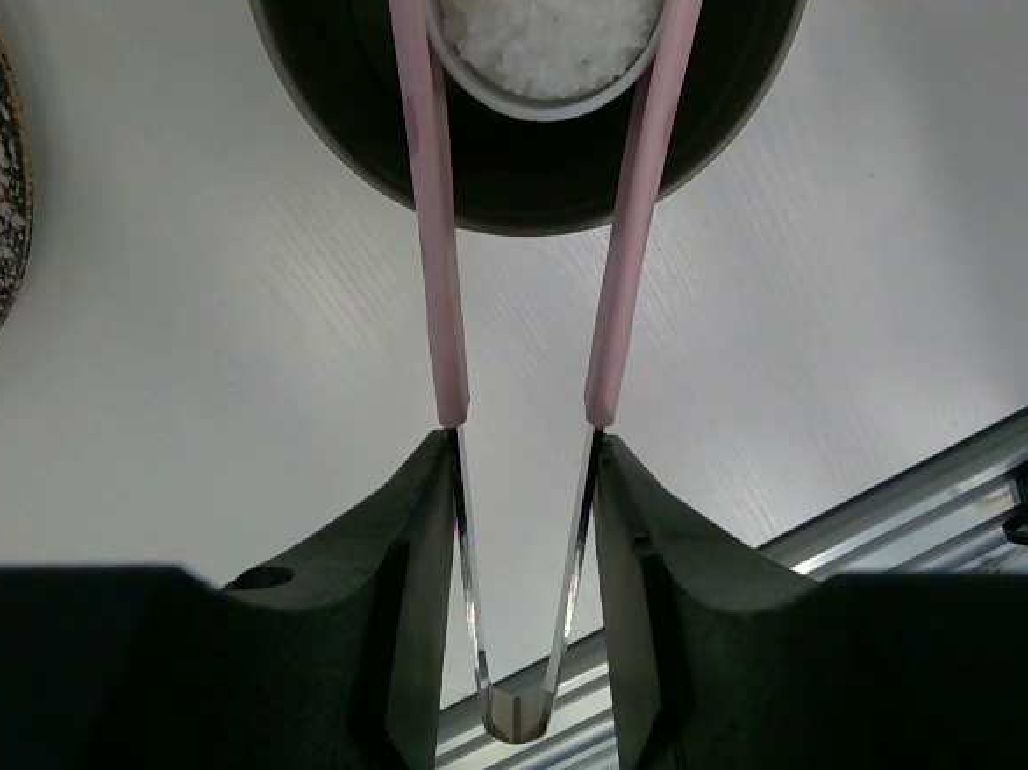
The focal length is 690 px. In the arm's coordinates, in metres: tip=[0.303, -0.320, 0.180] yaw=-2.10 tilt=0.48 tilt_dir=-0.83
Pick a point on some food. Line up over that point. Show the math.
Food: at (549, 7)
Going straight down, the gripper lands at: (477, 252)
Gap right in the image ≈ 0.001 m
Gap up in the image ≈ 0.085 m
Image right, in the arm's axes = (cos(yaw), sin(yaw)) = (cos(-2.10), sin(-2.10)) = (-0.505, -0.863)
Image up, in the arm's axes = (-sin(yaw), cos(yaw)) = (0.863, -0.505)
Move = gap right × image right + gap up × image up = 0.001 × (-0.505, -0.863) + 0.085 × (0.863, -0.505) = (0.073, -0.044) m
Goal = tip + move = (0.303, -0.320) + (0.073, -0.044) = (0.376, -0.364) m
Distance to move = √(0.073² + (-0.044)²) = 0.085 m
Lined up already (within 0.02 m)? 0.085 ≥ 0.02, so no
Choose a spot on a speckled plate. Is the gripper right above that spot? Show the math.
Speckled plate: at (4, 186)
Going straight down, the gripper lands at: (477, 252)
Gap right in the image ≈ -0.175 m
Gap up in the image ≈ 0.032 m
Image right, in the arm's axes = (cos(yaw), sin(yaw)) = (cos(-2.10), sin(-2.10)) = (-0.505, -0.863)
Image up, in the arm's axes = (-sin(yaw), cos(yaw)) = (0.863, -0.505)
Move = gap right × image right + gap up × image up = -0.175 × (-0.505, -0.863) + 0.032 × (0.863, -0.505) = (0.116, 0.135) m
Goal = tip + move = (0.303, -0.320) + (0.116, 0.135) = (0.419, -0.185) m
Distance to move = √(0.116² + 0.135²) = 0.178 m
Lined up (within 0.02 m)? 0.178 ≥ 0.02, so no
